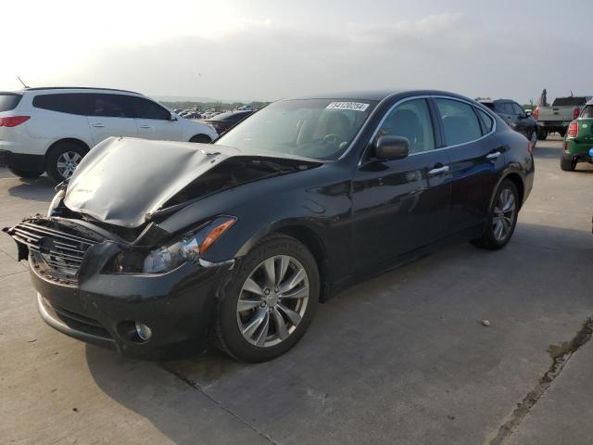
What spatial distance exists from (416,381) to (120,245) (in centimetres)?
179

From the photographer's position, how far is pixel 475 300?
12.7 ft

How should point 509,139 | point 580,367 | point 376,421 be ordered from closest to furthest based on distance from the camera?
point 376,421 < point 580,367 < point 509,139

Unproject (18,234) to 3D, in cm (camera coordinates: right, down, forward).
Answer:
(-175, 7, 308)

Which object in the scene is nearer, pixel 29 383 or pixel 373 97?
pixel 29 383

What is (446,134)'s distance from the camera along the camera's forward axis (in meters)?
4.29

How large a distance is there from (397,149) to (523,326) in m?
1.51

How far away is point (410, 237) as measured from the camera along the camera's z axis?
12.6ft

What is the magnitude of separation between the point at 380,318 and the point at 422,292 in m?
0.65

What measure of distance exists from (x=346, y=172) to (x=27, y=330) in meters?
2.44

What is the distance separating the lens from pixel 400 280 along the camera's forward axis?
14.0 ft

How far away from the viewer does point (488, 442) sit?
227cm

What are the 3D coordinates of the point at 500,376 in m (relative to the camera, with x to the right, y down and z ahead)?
(1.17, 0.88, 2.80)

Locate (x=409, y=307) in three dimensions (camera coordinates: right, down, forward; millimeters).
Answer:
(856, 645, 3734)

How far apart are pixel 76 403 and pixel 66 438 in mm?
276

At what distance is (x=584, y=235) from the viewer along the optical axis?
570cm

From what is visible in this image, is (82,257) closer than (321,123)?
Yes

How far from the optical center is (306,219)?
3.01 metres

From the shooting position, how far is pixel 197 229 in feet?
8.47

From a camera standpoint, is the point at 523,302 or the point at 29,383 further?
the point at 523,302

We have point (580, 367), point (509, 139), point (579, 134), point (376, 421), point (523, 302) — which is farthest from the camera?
point (579, 134)

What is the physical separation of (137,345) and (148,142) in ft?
5.22

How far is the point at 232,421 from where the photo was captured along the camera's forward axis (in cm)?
243
